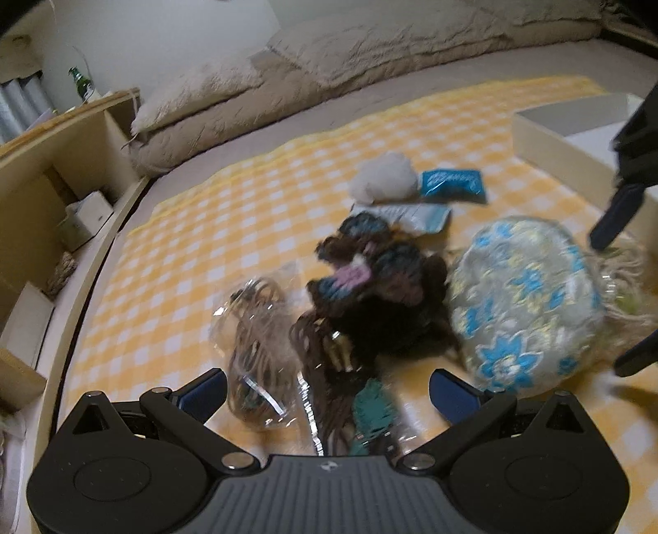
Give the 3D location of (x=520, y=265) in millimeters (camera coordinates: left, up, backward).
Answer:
(-90, 16, -123)

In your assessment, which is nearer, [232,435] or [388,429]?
[388,429]

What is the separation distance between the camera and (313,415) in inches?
5.47

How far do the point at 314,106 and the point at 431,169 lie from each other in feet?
1.693

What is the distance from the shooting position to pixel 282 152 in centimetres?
47.5

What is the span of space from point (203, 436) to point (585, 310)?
149 mm

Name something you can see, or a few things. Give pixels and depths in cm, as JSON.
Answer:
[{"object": "blue packet", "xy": [452, 185], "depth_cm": 26.3}, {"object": "white fluffy ball", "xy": [385, 181], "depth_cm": 26.8}, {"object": "white box", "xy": [547, 140], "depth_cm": 20.7}, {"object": "blue-flowered silk pouch", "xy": [522, 304], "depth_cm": 12.0}, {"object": "yellow checked cloth", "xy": [206, 230], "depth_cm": 37.5}, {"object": "quilt", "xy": [329, 70], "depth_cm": 62.4}]

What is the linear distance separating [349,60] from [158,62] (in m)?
0.721

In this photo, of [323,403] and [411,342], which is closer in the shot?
[323,403]

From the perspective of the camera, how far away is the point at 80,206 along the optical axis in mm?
500

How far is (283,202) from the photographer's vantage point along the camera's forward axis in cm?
36.0

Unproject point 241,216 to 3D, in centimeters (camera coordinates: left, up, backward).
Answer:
(11.0, 10.5, -36.9)

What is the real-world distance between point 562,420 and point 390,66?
2.874ft

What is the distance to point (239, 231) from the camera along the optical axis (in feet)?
1.127

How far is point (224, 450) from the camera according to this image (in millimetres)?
64

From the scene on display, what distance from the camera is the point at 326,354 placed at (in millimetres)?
154

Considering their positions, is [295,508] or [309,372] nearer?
[295,508]

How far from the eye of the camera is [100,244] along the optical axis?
46.0cm
